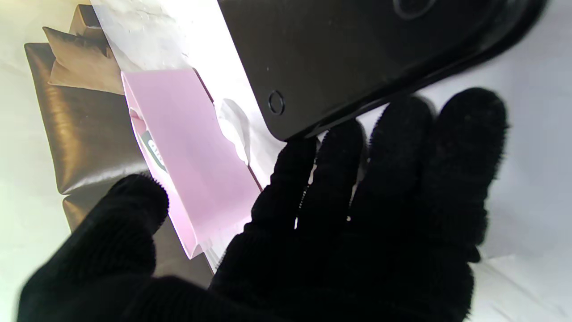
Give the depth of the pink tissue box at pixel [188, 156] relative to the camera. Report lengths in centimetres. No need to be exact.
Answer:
19cm
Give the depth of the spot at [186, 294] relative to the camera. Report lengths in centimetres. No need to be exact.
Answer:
6cm
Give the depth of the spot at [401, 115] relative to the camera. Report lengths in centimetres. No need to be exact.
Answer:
10cm
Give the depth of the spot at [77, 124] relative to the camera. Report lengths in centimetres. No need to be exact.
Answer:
51cm
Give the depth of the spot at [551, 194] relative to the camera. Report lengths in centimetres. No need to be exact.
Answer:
7cm
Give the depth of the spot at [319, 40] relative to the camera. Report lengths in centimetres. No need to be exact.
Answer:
11cm
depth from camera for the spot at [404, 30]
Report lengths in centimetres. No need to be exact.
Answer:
8cm
